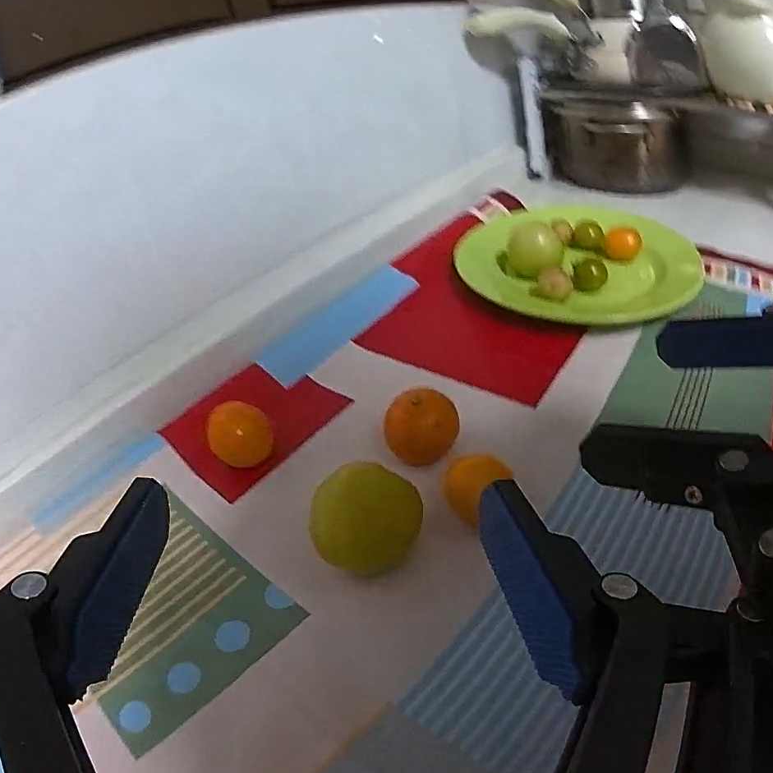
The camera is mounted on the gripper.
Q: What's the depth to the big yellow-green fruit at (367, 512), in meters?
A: 0.201 meters
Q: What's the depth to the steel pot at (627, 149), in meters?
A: 0.480 meters
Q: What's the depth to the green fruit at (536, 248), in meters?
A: 0.373 meters
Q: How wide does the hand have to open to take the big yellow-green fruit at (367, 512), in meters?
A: 0.047 meters
